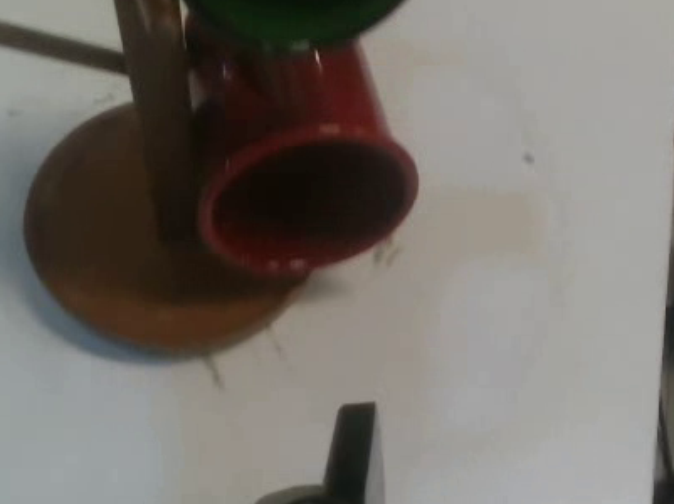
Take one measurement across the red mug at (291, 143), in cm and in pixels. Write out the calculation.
Actual size ≈ 8.4 cm
Edge pixels: (200, 150), (392, 137)
Apparent size = √((392 - 200)² + (150 - 137)²) = 192 px
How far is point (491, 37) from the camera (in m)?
0.630
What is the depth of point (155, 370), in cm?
49.7
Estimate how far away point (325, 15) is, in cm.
37.3
